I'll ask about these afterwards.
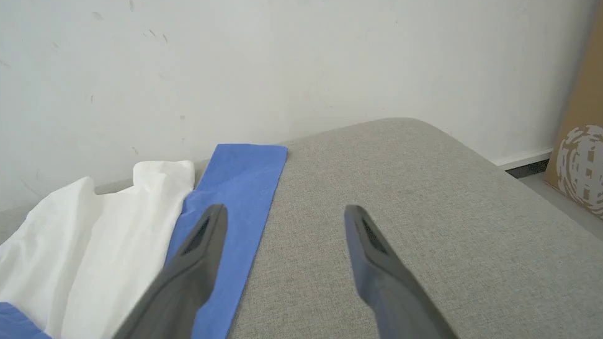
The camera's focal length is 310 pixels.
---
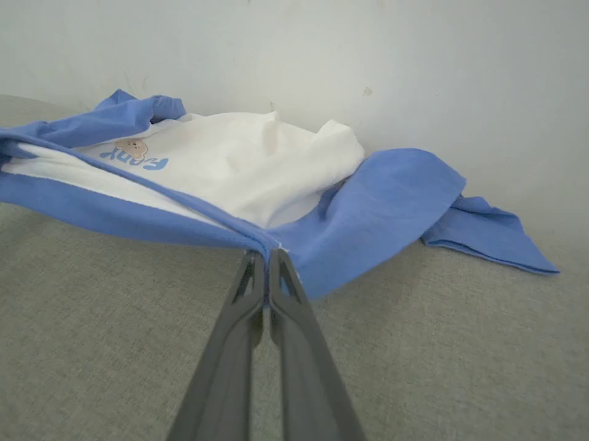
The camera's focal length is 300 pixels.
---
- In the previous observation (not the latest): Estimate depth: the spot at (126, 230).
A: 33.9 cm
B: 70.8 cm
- A
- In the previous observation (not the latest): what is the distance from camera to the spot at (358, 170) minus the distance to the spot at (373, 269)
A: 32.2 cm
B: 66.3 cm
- A
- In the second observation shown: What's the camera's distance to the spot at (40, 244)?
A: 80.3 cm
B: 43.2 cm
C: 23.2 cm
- C
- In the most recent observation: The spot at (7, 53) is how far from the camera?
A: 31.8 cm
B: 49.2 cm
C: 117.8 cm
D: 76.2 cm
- B
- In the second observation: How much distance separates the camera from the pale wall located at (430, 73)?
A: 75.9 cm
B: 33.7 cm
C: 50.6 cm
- B
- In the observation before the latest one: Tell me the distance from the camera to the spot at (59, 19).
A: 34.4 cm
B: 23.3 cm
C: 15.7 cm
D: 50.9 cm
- D
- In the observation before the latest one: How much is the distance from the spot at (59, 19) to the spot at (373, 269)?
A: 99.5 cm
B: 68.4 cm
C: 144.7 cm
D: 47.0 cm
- B
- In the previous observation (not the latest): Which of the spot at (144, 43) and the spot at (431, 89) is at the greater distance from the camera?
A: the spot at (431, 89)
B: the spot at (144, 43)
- A
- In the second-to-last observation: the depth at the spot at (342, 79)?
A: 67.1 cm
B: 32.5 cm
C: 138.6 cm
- A
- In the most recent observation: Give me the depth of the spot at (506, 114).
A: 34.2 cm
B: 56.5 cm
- A
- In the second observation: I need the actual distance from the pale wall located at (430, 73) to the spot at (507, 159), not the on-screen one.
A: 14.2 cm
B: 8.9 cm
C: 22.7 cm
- A
